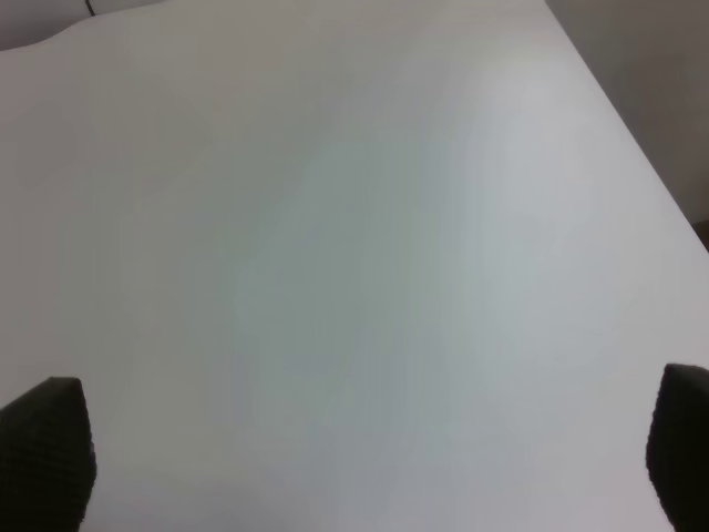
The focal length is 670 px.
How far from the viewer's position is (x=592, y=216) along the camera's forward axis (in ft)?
1.550

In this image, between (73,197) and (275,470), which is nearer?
(275,470)

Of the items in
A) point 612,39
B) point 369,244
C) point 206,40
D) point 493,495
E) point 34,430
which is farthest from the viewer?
point 612,39

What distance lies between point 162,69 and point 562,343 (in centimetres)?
40.8

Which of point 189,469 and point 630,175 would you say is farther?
point 630,175

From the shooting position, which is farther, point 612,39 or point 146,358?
point 612,39

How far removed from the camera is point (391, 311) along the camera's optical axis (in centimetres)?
42.4

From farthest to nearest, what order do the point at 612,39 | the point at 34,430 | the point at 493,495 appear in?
the point at 612,39 → the point at 493,495 → the point at 34,430

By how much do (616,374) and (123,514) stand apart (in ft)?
0.918

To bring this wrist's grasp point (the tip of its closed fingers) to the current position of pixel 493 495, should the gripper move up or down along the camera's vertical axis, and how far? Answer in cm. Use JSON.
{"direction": "down", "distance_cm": 8.8}

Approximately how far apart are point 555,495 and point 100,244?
0.328m

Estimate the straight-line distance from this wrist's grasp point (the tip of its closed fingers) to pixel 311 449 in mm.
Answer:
257

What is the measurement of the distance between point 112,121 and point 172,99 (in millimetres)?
52

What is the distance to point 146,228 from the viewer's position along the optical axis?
0.473 metres

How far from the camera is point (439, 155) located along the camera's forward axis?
1.695ft

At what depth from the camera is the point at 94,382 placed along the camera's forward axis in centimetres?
39.5

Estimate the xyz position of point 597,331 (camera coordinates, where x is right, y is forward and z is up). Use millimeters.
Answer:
(146, 412, -39)

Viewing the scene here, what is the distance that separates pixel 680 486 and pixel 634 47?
863 mm

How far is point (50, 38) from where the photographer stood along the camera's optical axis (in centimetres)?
62.3

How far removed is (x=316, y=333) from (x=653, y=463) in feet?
0.995

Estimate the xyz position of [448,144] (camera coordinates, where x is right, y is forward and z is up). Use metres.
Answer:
(0.071, 0.525, 0.095)

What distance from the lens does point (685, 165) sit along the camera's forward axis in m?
1.102

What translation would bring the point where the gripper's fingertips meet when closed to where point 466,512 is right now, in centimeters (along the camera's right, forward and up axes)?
(5.3, 22.3, -9.4)

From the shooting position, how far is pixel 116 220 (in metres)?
0.479

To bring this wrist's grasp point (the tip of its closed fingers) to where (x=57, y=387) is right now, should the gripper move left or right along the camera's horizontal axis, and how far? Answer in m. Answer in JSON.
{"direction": "left", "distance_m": 0.052}

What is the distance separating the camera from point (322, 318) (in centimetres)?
42.2

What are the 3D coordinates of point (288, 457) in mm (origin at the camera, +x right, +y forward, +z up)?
(-37, 364, -102)
